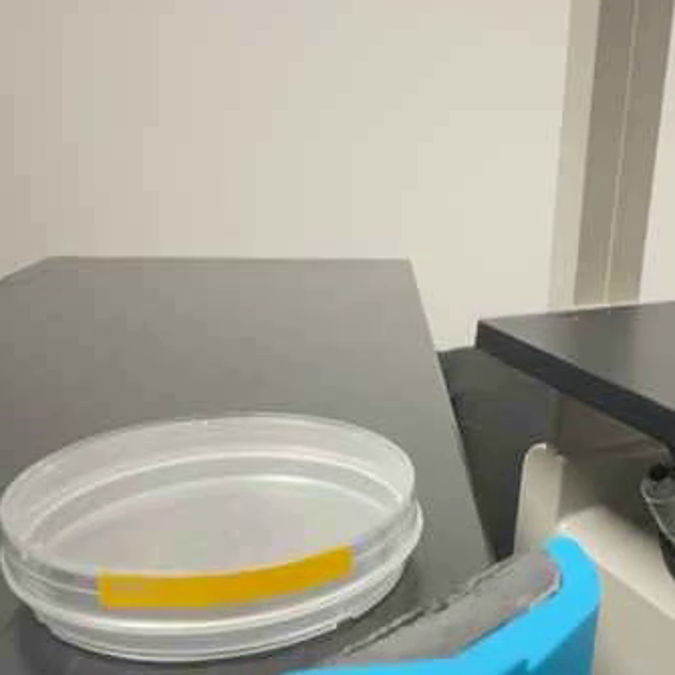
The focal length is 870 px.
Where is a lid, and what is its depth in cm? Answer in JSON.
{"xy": [204, 486], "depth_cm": 25.0}
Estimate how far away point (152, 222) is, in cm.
106.7
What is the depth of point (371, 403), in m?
0.339
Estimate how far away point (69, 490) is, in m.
0.227
